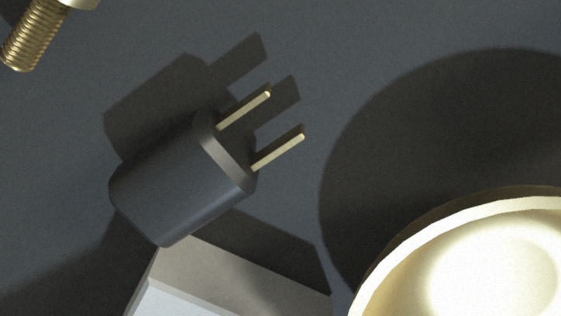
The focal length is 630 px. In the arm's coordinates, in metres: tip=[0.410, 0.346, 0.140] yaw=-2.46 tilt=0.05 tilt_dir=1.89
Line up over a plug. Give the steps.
Plug: at (193, 172)
Spot straight below the gripper: (325, 112)
Offset right in the picture ≈ -0.029 m
Offset up in the picture ≈ -0.007 m
Picture right, in the arm's axes = (cos(yaw), sin(yaw)) = (cos(-2.46), sin(-2.46)) = (-0.777, -0.630)
Picture up, in the arm's axes = (-sin(yaw), cos(yaw)) = (0.630, -0.777)
Move = offset right × picture right + offset up × picture up = -0.029 × (-0.777, -0.630) + (-0.007) × (0.630, -0.777) = (0.018, 0.024) m
Goal = tip + move = (0.410, 0.346) + (0.018, 0.024) = (0.428, 0.370) m
Length of the move = √(0.018² + 0.024²) = 0.030 m
Lined up before moving (within 0.02 m)? 0.030 ≥ 0.02, so no
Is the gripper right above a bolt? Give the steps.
Bolt: at (52, 3)
Spot straight below the gripper: (325, 112)
Offset right in the picture ≈ -0.058 m
Offset up in the picture ≈ 0.029 m
Picture right, in the arm's axes = (cos(yaw), sin(yaw)) = (cos(-2.46), sin(-2.46)) = (-0.777, -0.630)
Picture up, in the arm's axes = (-sin(yaw), cos(yaw)) = (0.630, -0.777)
Move = offset right × picture right + offset up × picture up = -0.058 × (-0.777, -0.630) + 0.029 × (0.630, -0.777) = (0.063, 0.014) m
Goal = tip + move = (0.410, 0.346) + (0.063, 0.014) = (0.473, 0.360) m
Length of the move = √(0.063² + 0.014²) = 0.065 m
Lined up (within 0.02 m)? 0.065 ≥ 0.02, so no
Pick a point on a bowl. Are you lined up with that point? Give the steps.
Bowl: at (516, 258)
Spot straight below the gripper: (325, 112)
Offset right in the picture ≈ 0.051 m
Offset up in the picture ≈ -0.039 m
Picture right, in the arm's axes = (cos(yaw), sin(yaw)) = (cos(-2.46), sin(-2.46)) = (-0.777, -0.630)
Picture up, in the arm's axes = (-sin(yaw), cos(yaw)) = (0.630, -0.777)
Move = offset right × picture right + offset up × picture up = 0.051 × (-0.777, -0.630) + (-0.039) × (0.630, -0.777) = (-0.064, -0.002) m
Goal = tip + move = (0.410, 0.346) + (-0.064, -0.002) = (0.346, 0.344) m
Length of the move = √((-0.064)² + (-0.002)²) = 0.064 m
Lined up (within 0.02 m)? 0.064 ≥ 0.02, so no
